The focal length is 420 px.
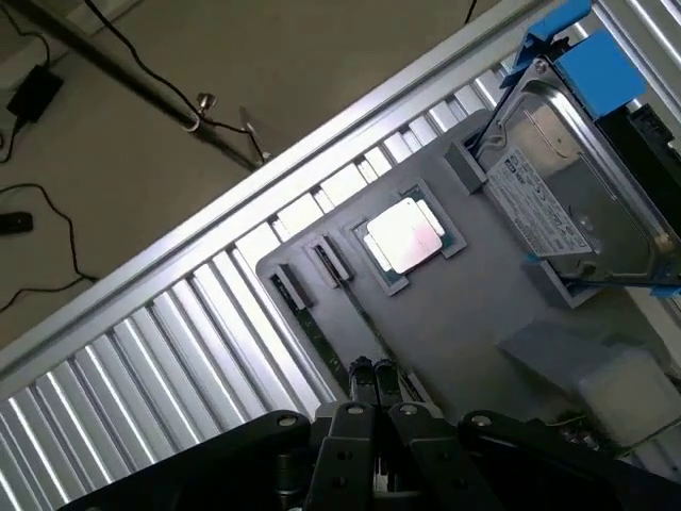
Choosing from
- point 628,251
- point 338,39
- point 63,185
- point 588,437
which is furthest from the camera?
point 63,185

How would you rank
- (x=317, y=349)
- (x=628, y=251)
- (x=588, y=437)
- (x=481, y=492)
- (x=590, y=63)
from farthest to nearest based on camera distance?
(x=317, y=349)
(x=588, y=437)
(x=628, y=251)
(x=590, y=63)
(x=481, y=492)

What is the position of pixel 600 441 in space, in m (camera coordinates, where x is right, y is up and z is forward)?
(0.134, -0.093, 0.212)

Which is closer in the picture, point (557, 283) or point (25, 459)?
point (557, 283)

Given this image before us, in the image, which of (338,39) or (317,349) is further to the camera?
(338,39)

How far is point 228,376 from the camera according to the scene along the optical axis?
0.32 metres

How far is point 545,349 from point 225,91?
4.182 ft

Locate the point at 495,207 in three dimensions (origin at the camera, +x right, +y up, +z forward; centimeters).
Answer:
(10.5, 3.6, 28.2)

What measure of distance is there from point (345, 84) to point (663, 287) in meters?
1.17

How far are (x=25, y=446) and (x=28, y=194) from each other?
1.34 m

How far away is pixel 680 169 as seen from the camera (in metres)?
0.14

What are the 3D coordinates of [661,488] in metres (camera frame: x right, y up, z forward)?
(0.058, -0.041, 0.075)

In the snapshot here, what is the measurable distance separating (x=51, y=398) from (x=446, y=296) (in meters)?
0.32

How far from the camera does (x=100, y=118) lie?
4.406 ft

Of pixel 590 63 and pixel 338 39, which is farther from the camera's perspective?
pixel 338 39

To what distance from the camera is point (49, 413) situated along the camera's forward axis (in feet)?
1.10

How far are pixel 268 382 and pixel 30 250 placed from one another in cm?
140.7

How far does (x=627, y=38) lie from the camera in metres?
0.29

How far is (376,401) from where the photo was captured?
0.409ft

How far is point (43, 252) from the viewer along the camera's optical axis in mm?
1338

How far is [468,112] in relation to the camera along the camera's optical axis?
1.000 ft

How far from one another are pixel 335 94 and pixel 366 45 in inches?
6.65

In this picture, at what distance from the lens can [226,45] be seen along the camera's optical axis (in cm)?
127.9
